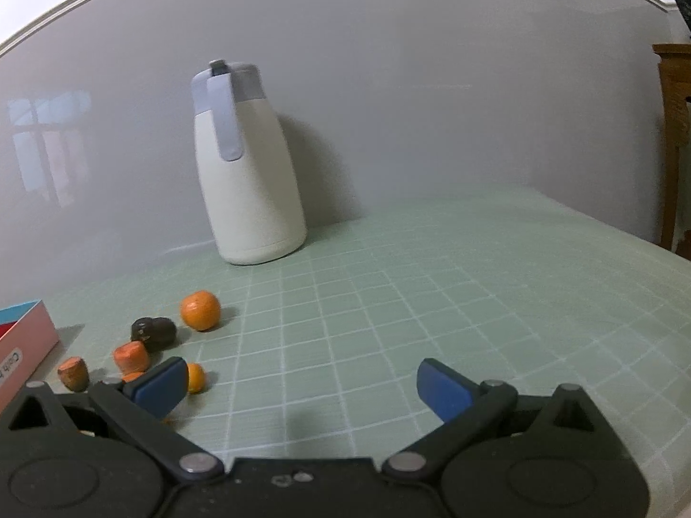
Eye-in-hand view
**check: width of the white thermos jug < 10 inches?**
yep

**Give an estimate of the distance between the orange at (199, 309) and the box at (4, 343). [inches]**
8.6 inches

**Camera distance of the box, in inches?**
10.2 inches

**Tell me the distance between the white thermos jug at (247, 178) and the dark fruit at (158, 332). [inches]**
8.4 inches

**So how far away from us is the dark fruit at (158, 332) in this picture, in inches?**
11.5 inches

